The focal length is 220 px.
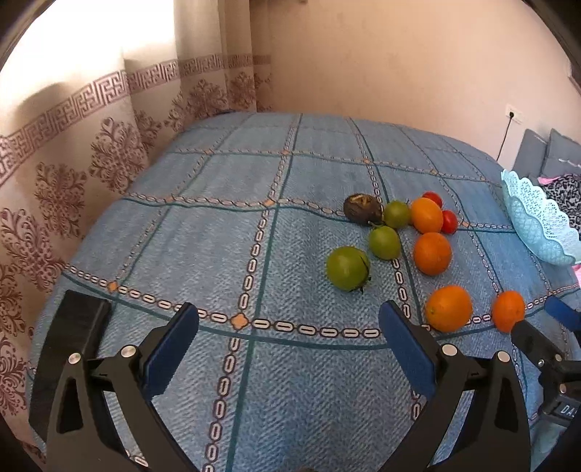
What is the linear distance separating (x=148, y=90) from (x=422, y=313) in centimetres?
57.5

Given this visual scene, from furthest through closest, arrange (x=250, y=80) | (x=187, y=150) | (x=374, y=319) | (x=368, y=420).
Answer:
(x=250, y=80) → (x=187, y=150) → (x=374, y=319) → (x=368, y=420)

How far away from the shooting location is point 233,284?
16.7cm

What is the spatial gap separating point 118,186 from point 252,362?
353 millimetres

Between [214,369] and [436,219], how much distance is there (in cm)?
23.8

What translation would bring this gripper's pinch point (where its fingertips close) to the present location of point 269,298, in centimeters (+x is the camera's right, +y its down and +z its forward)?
(-1.4, 0.8, 2.9)

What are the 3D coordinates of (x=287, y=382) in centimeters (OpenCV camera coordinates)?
(-0.1, 8.8, 11.8)

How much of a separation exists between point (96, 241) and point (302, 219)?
0.24 metres

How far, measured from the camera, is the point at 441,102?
83.3 cm

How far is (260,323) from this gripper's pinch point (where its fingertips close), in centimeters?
3.3

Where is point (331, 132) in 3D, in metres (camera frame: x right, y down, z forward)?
(0.086, -0.212, 0.398)

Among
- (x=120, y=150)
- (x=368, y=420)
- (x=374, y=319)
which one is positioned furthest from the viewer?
(x=120, y=150)

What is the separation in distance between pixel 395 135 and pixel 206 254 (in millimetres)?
462

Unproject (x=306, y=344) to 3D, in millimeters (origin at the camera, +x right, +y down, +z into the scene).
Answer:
(12, 70, 137)

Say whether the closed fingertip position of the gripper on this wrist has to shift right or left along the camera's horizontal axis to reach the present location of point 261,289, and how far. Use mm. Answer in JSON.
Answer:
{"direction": "left", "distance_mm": 20}

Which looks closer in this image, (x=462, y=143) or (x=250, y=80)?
(x=462, y=143)

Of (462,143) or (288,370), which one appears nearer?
(288,370)

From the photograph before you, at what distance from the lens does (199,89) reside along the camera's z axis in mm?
488

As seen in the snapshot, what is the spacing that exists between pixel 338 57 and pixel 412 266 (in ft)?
3.71

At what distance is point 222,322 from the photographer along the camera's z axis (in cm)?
14.5

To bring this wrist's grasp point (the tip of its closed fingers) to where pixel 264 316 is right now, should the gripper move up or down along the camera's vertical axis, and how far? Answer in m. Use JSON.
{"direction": "down", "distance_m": 0.019}

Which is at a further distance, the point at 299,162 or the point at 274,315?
the point at 299,162

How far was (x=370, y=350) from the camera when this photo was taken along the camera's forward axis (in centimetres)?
13.3

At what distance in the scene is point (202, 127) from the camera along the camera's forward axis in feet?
1.38

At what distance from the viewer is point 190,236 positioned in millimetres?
202

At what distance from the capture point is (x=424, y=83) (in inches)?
31.15

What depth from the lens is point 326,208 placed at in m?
0.23
